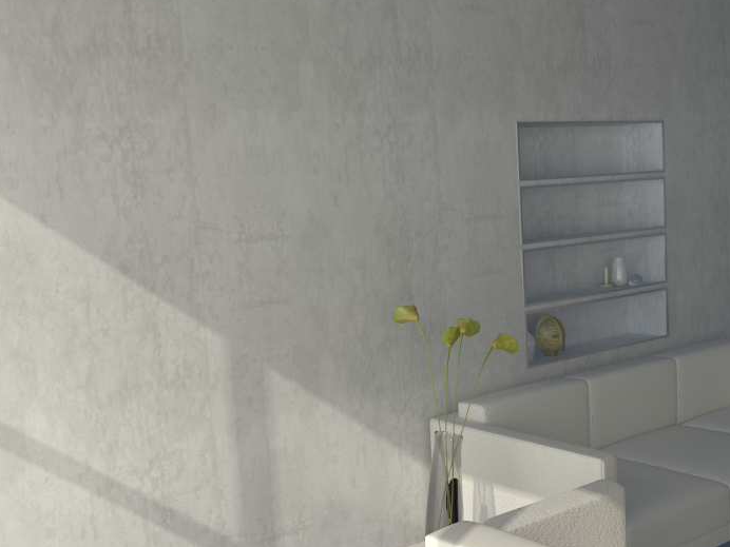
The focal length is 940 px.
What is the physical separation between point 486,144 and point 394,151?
46 cm

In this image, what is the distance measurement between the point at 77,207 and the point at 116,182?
14cm

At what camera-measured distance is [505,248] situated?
3.70 m

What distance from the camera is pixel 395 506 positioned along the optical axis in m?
3.41

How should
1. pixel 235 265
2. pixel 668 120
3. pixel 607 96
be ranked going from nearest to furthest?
pixel 235 265
pixel 607 96
pixel 668 120

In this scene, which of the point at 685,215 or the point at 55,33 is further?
the point at 685,215

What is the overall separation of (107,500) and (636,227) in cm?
278

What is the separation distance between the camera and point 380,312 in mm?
3337

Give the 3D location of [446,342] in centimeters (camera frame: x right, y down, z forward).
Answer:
(27, 23, 314)

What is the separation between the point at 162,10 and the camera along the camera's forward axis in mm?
2810

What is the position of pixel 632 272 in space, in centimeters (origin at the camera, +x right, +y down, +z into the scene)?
(127, 0, 446)

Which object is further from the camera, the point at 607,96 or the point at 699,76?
the point at 699,76

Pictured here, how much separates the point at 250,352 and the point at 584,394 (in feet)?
4.59

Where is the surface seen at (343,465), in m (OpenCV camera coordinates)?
(-0.08, 0.67, 3.26)

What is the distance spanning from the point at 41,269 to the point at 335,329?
1033 millimetres

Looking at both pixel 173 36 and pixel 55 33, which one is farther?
pixel 173 36

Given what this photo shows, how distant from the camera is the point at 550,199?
13.6 ft

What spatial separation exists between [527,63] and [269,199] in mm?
1316

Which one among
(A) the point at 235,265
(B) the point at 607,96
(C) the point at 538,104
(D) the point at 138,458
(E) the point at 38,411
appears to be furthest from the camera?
(B) the point at 607,96

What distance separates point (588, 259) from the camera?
432 centimetres

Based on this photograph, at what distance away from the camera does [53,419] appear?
2.64 m

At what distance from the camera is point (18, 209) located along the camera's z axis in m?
2.57

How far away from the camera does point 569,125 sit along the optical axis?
4152 mm
